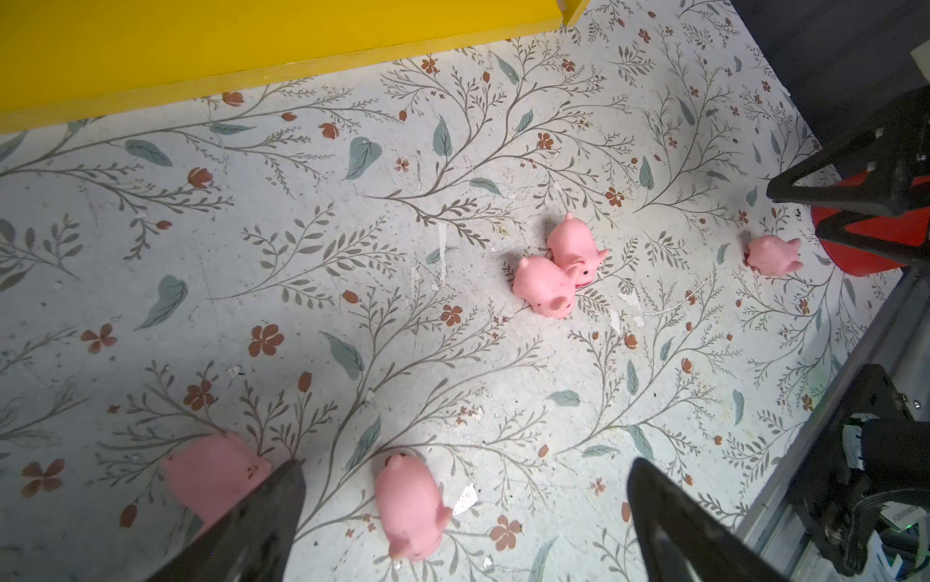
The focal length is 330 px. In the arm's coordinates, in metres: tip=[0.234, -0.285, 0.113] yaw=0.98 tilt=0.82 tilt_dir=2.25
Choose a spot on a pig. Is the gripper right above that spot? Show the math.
Pig: at (410, 504)
Spot straight below the gripper: (408, 442)
Gap right in the image ≈ -0.002 m
Gap up in the image ≈ -0.023 m
Image right, in the arm's axes = (cos(yaw), sin(yaw)) = (cos(0.98), sin(0.98)) = (0.557, 0.830)
Image up, in the arm's axes = (-sin(yaw), cos(yaw)) = (-0.830, 0.557)
Move = gap right * image right + gap up * image up = -0.002 * (0.557, 0.830) + (-0.023) * (-0.830, 0.557) = (0.018, -0.014) m
Target = tip + move = (0.234, -0.285) + (0.018, -0.014) = (0.252, -0.299) m
Distance to move = sqrt(0.018^2 + (-0.014)^2) = 0.023 m
Lined up (within 0.02 m)? 0.023 >= 0.02, so no
